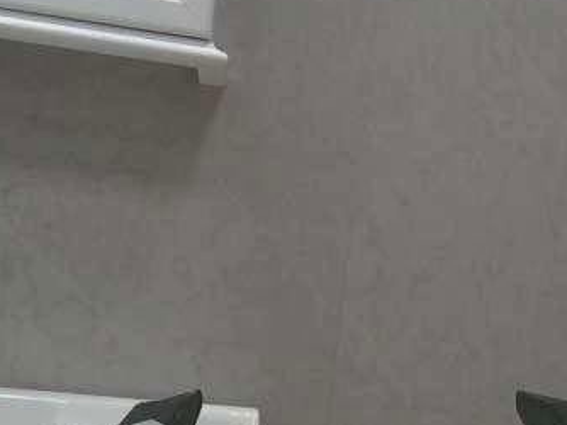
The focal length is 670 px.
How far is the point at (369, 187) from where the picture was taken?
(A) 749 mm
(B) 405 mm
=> A
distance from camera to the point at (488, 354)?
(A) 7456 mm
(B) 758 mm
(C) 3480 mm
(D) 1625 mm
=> B
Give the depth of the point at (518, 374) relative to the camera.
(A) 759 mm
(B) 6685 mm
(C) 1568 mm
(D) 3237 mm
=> A
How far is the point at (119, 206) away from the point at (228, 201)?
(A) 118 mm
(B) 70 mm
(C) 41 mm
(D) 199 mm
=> A
